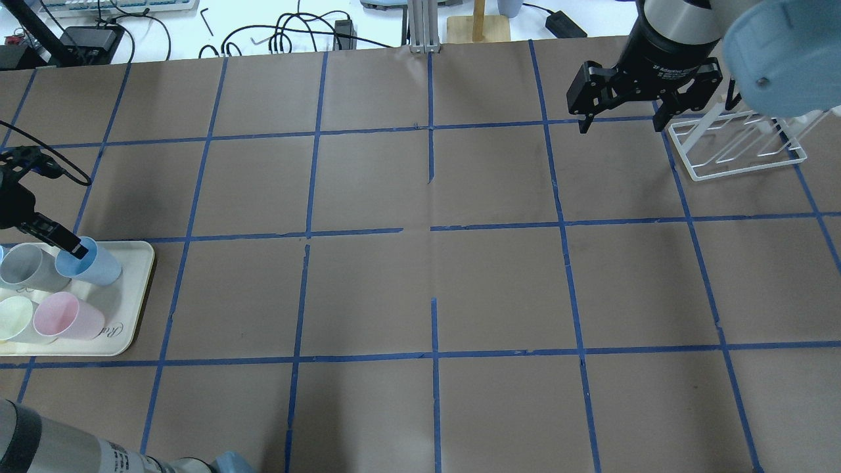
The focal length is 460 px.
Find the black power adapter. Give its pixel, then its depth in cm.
(558, 23), 116.2 cm
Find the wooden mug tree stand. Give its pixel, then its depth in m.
(480, 27), 1.149 m
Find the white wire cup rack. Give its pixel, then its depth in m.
(713, 146), 0.919 m
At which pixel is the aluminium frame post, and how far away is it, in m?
(423, 14), 0.972 m
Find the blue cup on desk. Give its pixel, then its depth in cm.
(510, 8), 117.7 cm
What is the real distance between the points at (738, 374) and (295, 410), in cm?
72.8
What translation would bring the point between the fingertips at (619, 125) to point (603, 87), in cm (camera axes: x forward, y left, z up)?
-5.7, 4.2, 2.9
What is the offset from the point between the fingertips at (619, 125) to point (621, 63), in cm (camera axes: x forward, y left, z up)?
-11.0, 4.5, 3.7
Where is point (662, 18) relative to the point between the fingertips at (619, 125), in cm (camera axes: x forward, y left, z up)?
-18.3, 4.2, 4.8
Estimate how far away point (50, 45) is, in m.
1.186
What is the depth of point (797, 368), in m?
0.744
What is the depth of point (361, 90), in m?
1.037
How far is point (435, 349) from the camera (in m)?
0.788
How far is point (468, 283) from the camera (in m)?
0.833
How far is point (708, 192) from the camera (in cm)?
88.1
